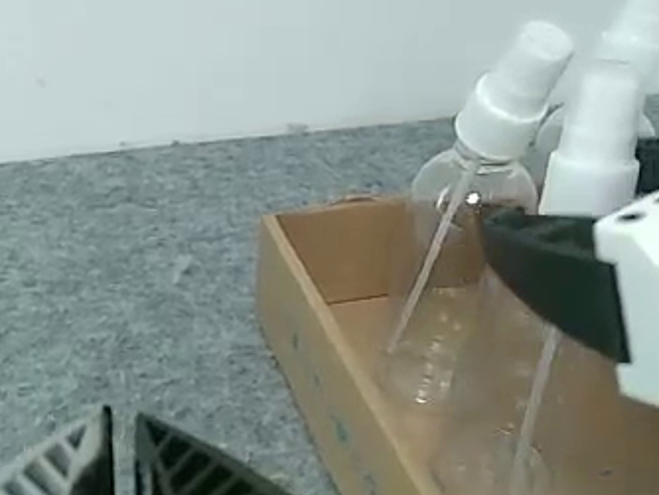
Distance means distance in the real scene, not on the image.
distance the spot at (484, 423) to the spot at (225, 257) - 180 mm
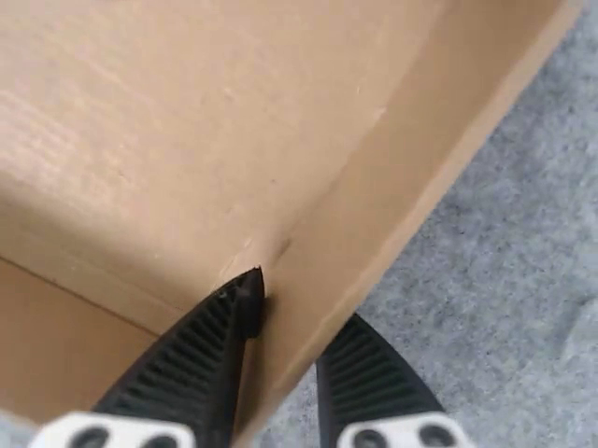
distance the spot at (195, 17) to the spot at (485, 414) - 174 mm
